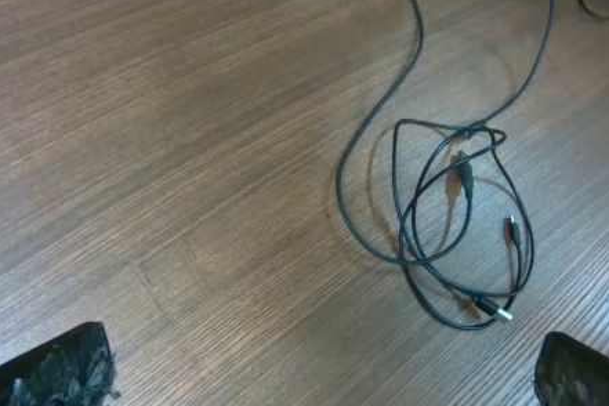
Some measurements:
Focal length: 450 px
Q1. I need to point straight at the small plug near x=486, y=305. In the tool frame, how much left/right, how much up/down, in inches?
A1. right by 5.4, down by 7.4

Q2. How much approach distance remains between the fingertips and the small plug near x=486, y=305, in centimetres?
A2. 23.6

